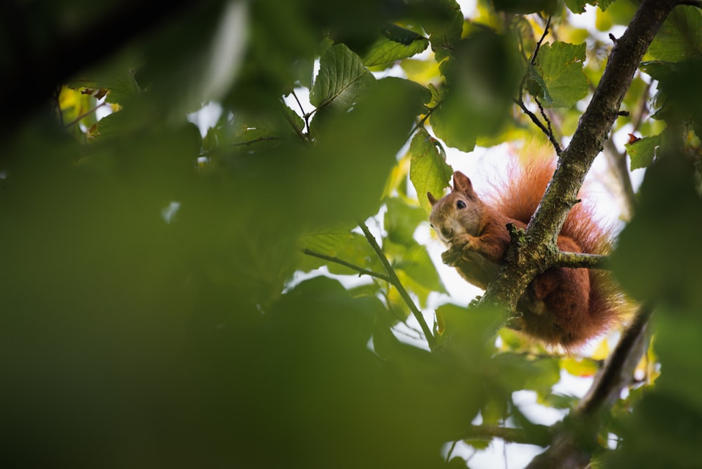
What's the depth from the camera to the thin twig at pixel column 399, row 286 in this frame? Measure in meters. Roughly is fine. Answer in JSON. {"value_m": 0.66}
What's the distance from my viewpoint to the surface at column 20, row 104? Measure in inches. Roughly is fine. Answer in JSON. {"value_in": 11}
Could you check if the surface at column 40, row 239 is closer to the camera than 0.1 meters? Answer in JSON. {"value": false}
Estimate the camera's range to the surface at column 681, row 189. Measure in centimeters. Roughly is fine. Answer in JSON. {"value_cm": 30}
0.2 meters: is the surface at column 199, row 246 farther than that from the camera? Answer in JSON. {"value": true}
